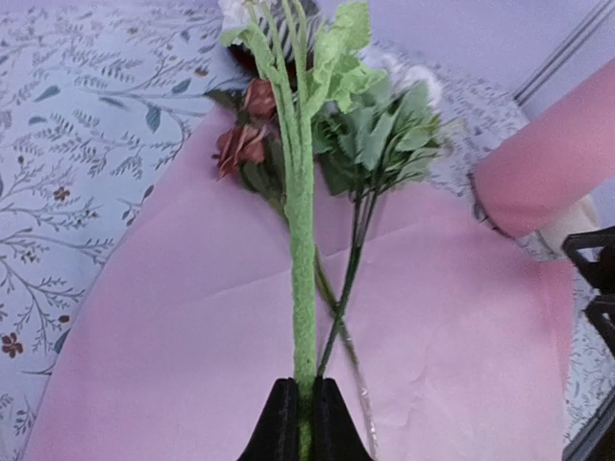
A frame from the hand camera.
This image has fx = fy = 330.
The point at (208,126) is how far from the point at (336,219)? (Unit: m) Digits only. 0.152
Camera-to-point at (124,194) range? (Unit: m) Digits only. 0.238
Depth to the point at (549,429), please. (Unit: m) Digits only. 0.267
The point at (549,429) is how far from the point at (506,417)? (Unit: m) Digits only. 0.098
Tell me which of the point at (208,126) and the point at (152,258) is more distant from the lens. point at (208,126)
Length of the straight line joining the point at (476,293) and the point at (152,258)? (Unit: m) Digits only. 0.313
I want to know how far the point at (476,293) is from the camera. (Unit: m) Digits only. 0.314
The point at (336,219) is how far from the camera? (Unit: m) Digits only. 0.295
